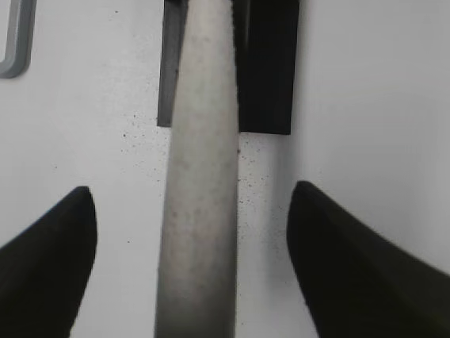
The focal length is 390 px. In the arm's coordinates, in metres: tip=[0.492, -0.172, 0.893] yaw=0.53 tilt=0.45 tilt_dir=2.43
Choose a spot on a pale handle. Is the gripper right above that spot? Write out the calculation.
Pale handle: pixel (200, 164)
Going straight down, the gripper lands at: (194, 215)
Error right in the image ≈ 0.006 m
Error up in the image ≈ 0.018 m
Image right, in the arm's axes = (cos(yaw), sin(yaw)) = (cos(0.53), sin(0.53)) = (0.863, 0.506)
Image up, in the arm's axes = (-sin(yaw), cos(yaw)) = (-0.506, 0.863)
Move = error right * image right + error up * image up = 0.006 * (0.863, 0.506) + 0.018 * (-0.506, 0.863) = (-0.004, 0.019) m
New position = tip + move = (0.492, -0.172) + (-0.004, 0.019) = (0.488, -0.153) m
Distance to move = sqrt((-0.004)^2 + 0.019^2) = 0.019 m
Lined up (within 0.02 m)? 0.019 < 0.02, so yes
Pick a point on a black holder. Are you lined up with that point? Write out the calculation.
Black holder: pixel (264, 46)
Going straight down, the gripper lands at: (194, 215)
Error right in the image ≈ 0.026 m
Error up in the image ≈ 0.075 m
Image right, in the arm's axes = (cos(yaw), sin(yaw)) = (cos(0.53), sin(0.53)) = (0.863, 0.506)
Image up, in the arm's axes = (-sin(yaw), cos(yaw)) = (-0.506, 0.863)
Move = error right * image right + error up * image up = 0.026 * (0.863, 0.506) + 0.075 * (-0.506, 0.863) = (-0.016, 0.078) m
New position = tip + move = (0.492, -0.172) + (-0.016, 0.078) = (0.476, -0.094) m
Distance to move = sqrt((-0.016)^2 + 0.078^2) = 0.080 m
Lined up (within 0.02 m)? 0.080 >= 0.02, so no
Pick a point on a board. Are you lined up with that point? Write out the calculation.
Board: pixel (15, 56)
Going straight down, the gripper lands at: (194, 215)
Error right in the image ≈ -0.124 m
Error up in the image ≈ 0.071 m
Image right, in the arm's axes = (cos(yaw), sin(yaw)) = (cos(0.53), sin(0.53)) = (0.863, 0.506)
Image up, in the arm's axes = (-sin(yaw), cos(yaw)) = (-0.506, 0.863)
Move = error right * image right + error up * image up = -0.124 * (0.863, 0.506) + 0.071 * (-0.506, 0.863) = (-0.143, -0.001) m
New position = tip + move = (0.492, -0.172) + (-0.143, -0.001) = (0.349, -0.173) m
Distance to move = sqrt((-0.143)^2 + (-0.001)^2) = 0.143 m
Lined up (within 0.02 m)? 0.143 >= 0.02, so no
